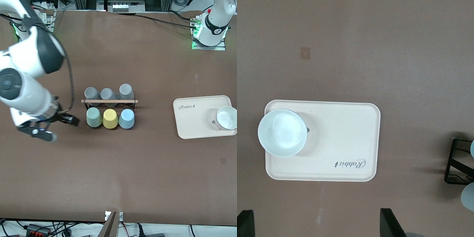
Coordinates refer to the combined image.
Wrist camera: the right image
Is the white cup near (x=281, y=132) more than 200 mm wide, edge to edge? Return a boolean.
false
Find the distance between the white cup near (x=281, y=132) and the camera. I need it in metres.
0.558 m
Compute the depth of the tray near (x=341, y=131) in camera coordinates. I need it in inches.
22.8 in
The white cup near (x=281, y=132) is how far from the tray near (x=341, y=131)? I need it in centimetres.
15.8 cm
